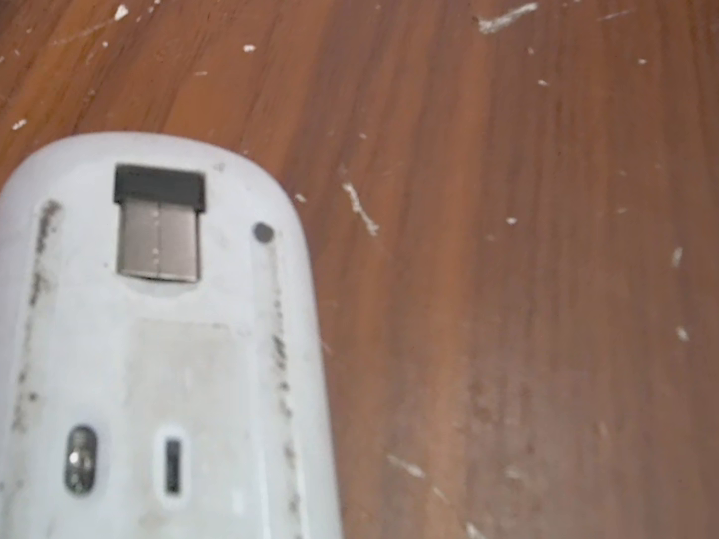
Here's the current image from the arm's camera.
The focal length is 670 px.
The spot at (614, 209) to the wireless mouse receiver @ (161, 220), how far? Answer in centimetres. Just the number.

10.1

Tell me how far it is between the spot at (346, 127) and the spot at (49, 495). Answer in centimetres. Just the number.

10.0

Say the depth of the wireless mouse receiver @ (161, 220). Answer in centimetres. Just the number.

11.1

